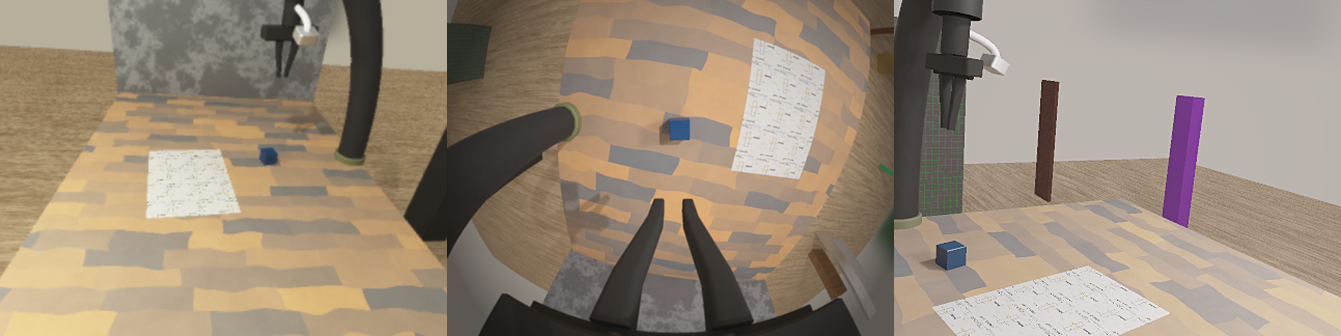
Depth reading at point (597, 270)?
20.2 inches
Of point (776, 215) and the block at (680, 129), which has the smaller depth?
the block at (680, 129)
Depth of point (588, 298) from the viewer?
15.9 inches
If I'm looking through this camera, how far away is point (584, 77)?
12.0 inches
Tell me the distance from the camera to point (821, 233).
54.9 inches
Point (584, 77) from the block at (680, 129), distance?
9.2 inches
In this picture, how far from the camera is point (787, 109)?
12.2 inches
How far is point (588, 298) located from point (776, 215)?
25.2 inches
